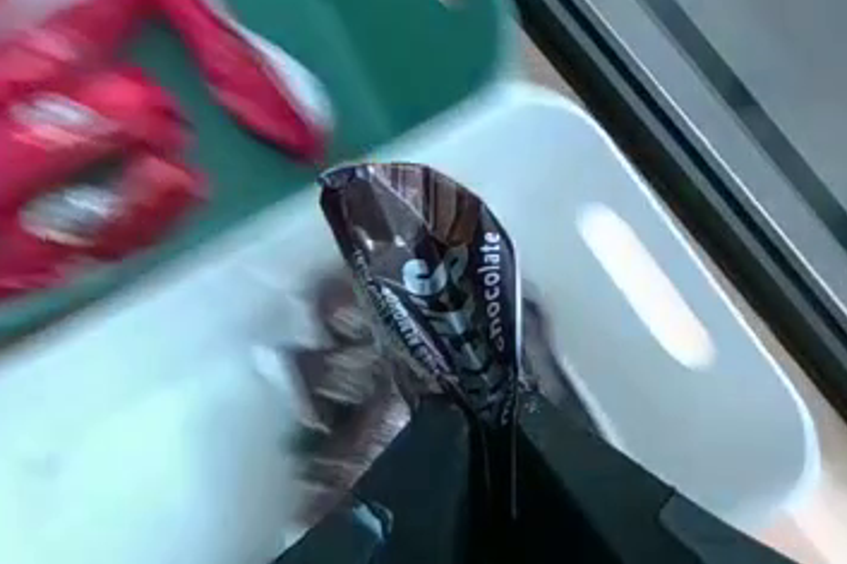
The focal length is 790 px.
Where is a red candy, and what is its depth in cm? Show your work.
Pixel: (111, 114)
Edges: (30, 96), (64, 181)
Span in the image = √((64 − 30)² + (181 − 96)²) = 92 px
Real span ≈ 2.8 cm
Depth = focal length × real span ÷ span in the image = 790 × 2.8 ÷ 92 = 24.0 cm
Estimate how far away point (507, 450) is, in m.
0.103
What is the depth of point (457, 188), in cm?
11.6
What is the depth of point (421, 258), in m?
0.112
